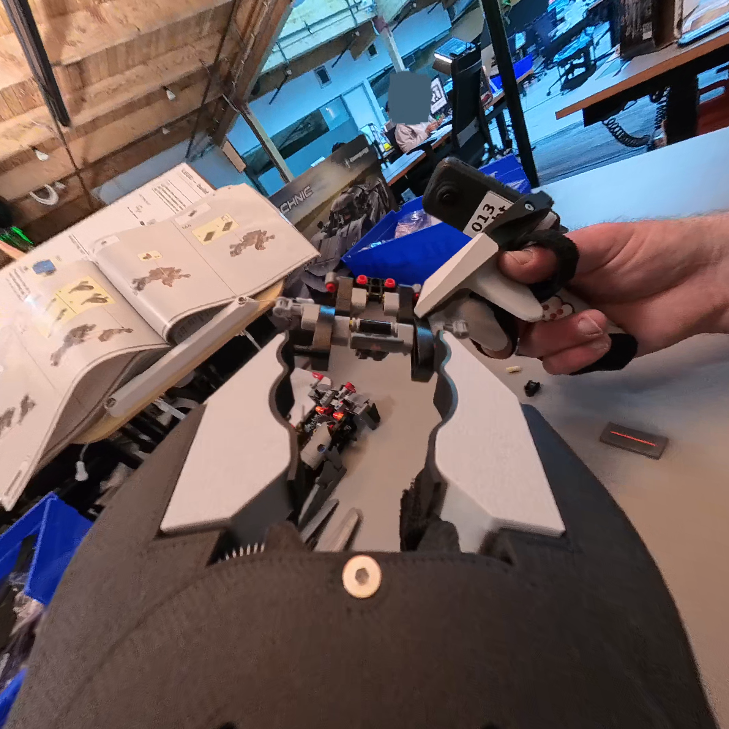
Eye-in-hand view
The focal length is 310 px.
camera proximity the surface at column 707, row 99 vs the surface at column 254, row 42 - the surface at column 707, row 99
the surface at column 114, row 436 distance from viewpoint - 181 centimetres
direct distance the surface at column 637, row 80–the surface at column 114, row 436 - 293 centimetres
